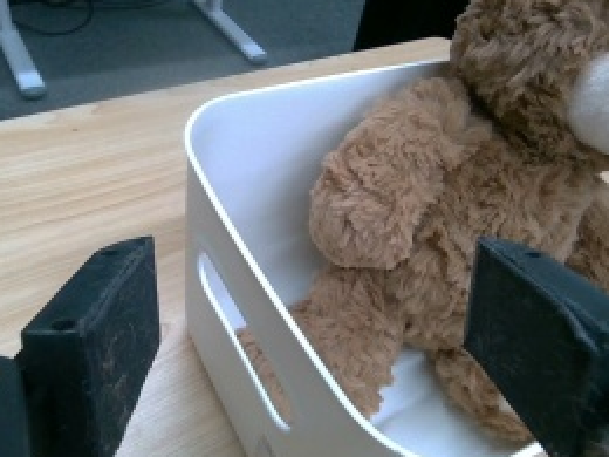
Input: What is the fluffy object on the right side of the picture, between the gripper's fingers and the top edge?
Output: A stuffed toy animal
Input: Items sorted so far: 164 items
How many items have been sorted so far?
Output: 164 items
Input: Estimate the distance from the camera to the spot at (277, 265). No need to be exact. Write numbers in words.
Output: Thirty-four centimetres
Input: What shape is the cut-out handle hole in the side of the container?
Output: A long rounded slot
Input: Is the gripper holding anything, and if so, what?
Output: No, it isn't holding anything
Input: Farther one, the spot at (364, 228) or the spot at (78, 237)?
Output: The spot at (78, 237)
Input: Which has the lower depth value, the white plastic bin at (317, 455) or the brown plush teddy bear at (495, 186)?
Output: The white plastic bin
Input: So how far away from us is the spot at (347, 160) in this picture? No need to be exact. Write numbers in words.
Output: Twenty-five centimetres
